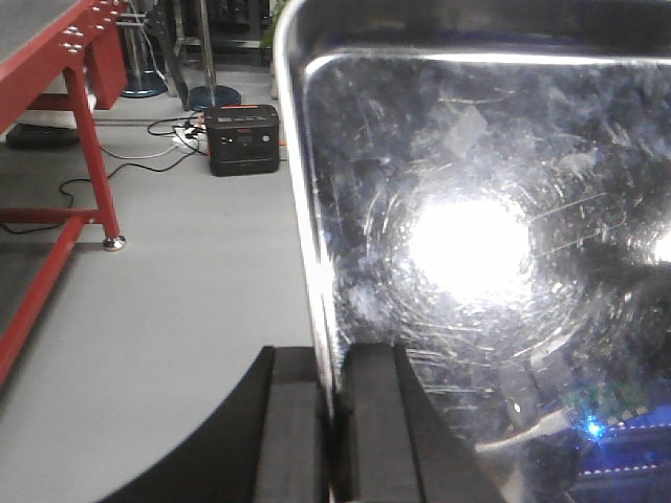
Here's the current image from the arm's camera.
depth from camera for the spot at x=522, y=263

0.202 metres

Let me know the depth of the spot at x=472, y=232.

0.199 metres

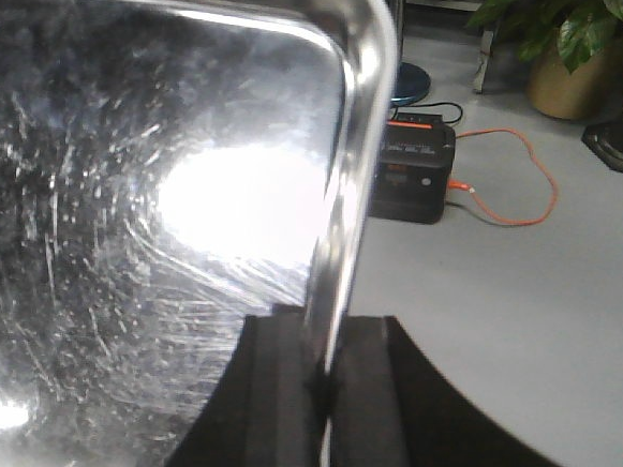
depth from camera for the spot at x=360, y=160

0.150 metres

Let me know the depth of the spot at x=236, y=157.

0.145 metres

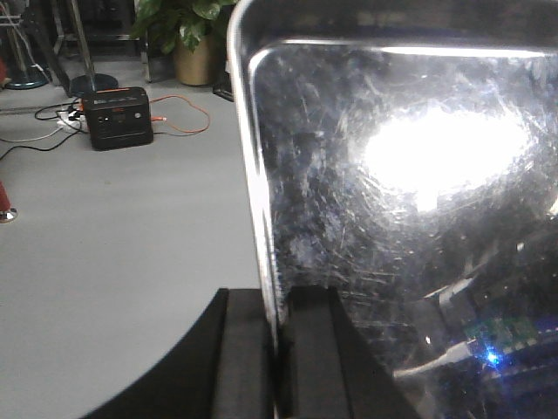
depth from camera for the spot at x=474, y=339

0.176 metres

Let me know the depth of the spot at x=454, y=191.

0.175 metres

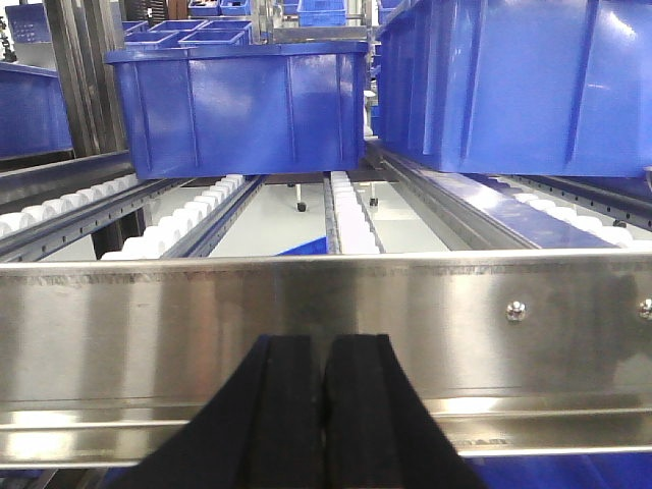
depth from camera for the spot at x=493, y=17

0.445 metres

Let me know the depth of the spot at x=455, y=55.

0.459 metres

